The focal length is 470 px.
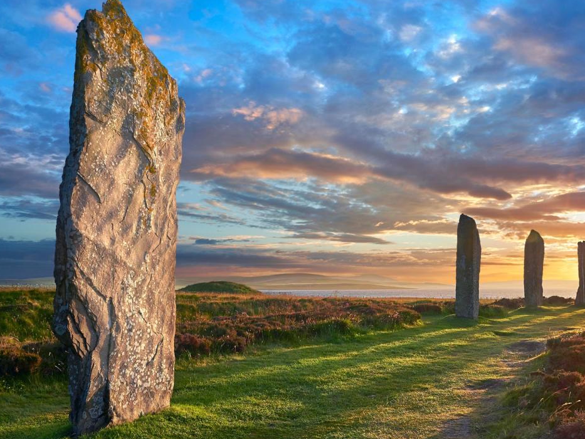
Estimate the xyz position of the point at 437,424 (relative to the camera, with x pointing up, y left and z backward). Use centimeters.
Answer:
(-389, -275, -868)

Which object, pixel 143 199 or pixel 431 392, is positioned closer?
pixel 143 199

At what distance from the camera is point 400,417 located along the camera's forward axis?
29.6ft

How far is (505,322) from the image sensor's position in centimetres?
2490

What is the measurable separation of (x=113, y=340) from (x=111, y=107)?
4040 mm

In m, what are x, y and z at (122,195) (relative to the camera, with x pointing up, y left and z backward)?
(0.42, 3.02, -8.62)

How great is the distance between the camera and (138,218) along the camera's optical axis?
892 centimetres

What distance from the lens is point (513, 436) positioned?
7.01m

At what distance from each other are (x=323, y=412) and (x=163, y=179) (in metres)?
5.71

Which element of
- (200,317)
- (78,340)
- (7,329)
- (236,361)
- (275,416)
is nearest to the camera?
(78,340)

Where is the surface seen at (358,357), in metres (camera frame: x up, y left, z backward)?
(-4.35, -2.09, -14.63)

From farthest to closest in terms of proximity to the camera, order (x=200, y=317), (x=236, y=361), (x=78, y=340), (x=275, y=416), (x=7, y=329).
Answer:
(x=200, y=317) → (x=7, y=329) → (x=236, y=361) → (x=275, y=416) → (x=78, y=340)

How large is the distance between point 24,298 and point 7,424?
16.6m

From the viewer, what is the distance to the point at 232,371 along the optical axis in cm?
1279

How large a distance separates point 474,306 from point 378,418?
1764 cm

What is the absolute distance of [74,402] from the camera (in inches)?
320

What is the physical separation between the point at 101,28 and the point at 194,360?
30.3 feet

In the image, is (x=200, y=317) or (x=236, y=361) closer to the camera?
(x=236, y=361)

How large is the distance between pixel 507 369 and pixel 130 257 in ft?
35.4

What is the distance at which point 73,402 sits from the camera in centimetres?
814

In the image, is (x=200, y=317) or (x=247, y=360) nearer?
(x=247, y=360)

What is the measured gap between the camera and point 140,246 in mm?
8897

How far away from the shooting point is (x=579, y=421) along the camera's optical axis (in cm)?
658
